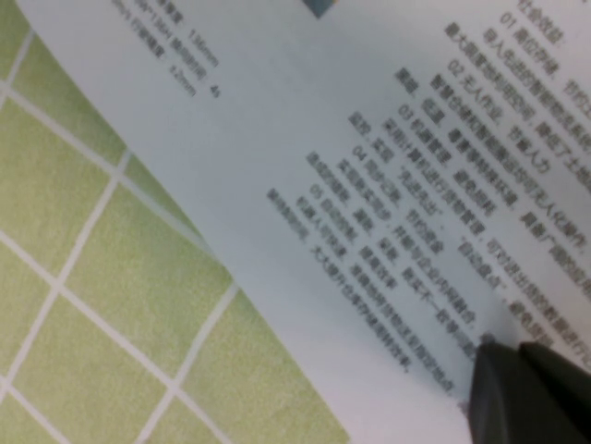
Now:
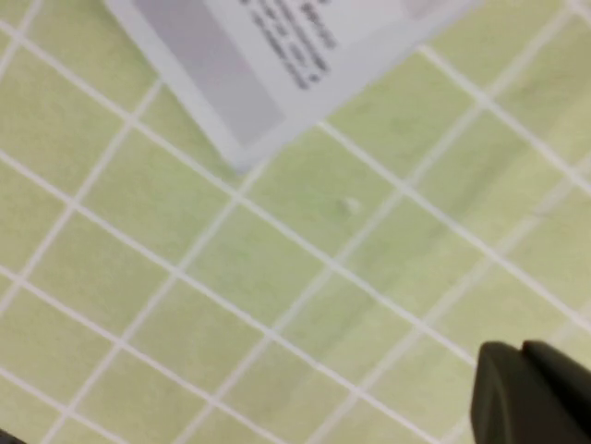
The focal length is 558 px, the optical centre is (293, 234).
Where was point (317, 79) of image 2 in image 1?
out of view
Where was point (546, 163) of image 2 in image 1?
out of view
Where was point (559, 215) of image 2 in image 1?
out of view
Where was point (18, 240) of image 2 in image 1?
out of view
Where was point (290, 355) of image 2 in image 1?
out of view
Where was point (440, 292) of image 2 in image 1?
out of view
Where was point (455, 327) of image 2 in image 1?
out of view
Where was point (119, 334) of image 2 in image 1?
out of view
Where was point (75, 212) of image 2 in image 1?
out of view
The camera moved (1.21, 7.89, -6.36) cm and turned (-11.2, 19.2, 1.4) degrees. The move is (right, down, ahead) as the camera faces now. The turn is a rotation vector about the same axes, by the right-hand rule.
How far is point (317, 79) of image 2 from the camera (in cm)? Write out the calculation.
Same point in image 1: out of view, so can't triangulate
Depth by eye ~ 20.3 cm
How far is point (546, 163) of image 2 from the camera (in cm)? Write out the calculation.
Same point in image 1: out of view, so can't triangulate
Depth by eye ~ 21.3 cm
